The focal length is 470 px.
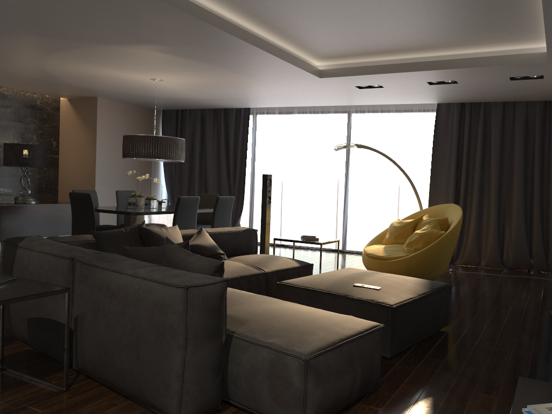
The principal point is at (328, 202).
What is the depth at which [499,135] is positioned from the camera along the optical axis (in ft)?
23.1

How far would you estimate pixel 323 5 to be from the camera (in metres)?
4.01

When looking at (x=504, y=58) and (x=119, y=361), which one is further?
(x=504, y=58)

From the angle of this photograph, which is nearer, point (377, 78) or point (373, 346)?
point (373, 346)

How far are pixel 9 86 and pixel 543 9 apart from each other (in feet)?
25.0

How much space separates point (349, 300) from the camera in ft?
11.1

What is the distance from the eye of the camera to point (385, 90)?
651cm

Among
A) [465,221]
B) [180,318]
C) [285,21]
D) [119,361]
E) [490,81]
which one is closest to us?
[180,318]

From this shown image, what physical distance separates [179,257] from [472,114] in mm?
5769

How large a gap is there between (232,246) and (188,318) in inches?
105

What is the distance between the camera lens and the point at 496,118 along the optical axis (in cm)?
706

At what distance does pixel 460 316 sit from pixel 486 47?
279 centimetres

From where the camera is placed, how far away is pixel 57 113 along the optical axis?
27.6 feet

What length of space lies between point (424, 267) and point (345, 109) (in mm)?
3940

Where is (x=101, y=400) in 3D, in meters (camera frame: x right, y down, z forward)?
(-1.18, 1.03, 2.47)

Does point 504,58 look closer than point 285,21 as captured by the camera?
No

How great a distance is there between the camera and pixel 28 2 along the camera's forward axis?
3.73 metres

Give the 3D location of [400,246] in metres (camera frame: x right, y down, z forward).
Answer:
(0.89, 0.54, 5.83)

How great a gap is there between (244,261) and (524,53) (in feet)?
11.8

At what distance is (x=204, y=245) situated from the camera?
424 centimetres

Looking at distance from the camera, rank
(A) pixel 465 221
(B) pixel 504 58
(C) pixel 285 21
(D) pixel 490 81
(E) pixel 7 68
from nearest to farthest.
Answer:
(C) pixel 285 21
(B) pixel 504 58
(D) pixel 490 81
(E) pixel 7 68
(A) pixel 465 221

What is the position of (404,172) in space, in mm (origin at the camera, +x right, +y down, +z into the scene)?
(1089, -424, 6806)

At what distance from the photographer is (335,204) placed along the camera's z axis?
331 inches
